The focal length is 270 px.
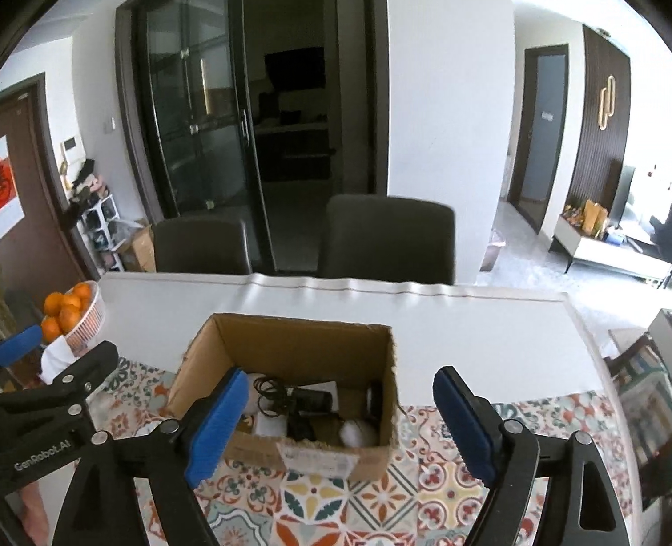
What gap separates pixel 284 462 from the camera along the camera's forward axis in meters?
0.244

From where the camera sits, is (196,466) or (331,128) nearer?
(196,466)

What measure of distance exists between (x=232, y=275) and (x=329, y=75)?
1.239 m

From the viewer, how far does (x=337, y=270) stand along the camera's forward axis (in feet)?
2.577

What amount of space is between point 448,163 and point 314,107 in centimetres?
213.2

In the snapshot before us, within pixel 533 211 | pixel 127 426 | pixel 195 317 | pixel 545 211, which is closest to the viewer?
pixel 127 426

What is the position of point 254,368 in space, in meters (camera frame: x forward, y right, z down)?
(0.386, -0.125, 0.144)

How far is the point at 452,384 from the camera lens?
95mm

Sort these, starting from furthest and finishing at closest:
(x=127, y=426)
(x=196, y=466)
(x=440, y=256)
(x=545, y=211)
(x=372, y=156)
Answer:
1. (x=545, y=211)
2. (x=372, y=156)
3. (x=440, y=256)
4. (x=127, y=426)
5. (x=196, y=466)

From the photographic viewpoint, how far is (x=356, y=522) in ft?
0.765

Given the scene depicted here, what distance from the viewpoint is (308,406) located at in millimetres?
345

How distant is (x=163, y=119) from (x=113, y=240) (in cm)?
90.5

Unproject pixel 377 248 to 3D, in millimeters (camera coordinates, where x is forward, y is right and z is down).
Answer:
(746, 114, -69)

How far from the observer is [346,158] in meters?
1.456

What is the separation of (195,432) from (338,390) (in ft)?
1.123

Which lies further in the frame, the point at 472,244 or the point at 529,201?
the point at 529,201

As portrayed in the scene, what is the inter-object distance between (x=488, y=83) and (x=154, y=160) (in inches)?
76.66

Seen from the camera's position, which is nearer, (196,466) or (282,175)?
(196,466)

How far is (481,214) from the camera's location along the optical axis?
1.310m

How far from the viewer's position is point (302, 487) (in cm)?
27.6

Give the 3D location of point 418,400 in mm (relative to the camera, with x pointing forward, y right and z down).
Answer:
(375, 127, 194)

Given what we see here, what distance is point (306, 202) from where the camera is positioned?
9.355 ft

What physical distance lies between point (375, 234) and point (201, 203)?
1.394 meters
